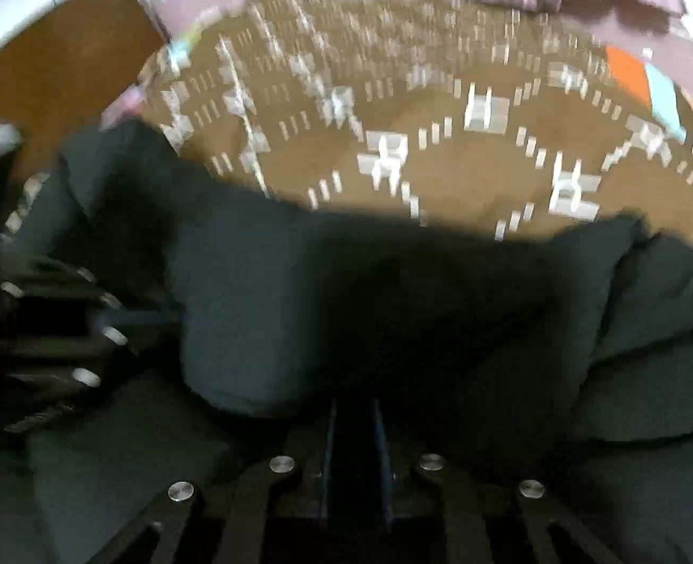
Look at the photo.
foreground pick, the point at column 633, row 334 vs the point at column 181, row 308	the point at column 633, row 334
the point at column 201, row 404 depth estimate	119 millimetres
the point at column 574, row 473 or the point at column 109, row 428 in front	the point at column 574, row 473
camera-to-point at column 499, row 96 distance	160 millimetres
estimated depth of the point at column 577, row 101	137 millimetres
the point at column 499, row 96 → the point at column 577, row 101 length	50 millimetres
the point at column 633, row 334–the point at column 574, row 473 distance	60 millimetres
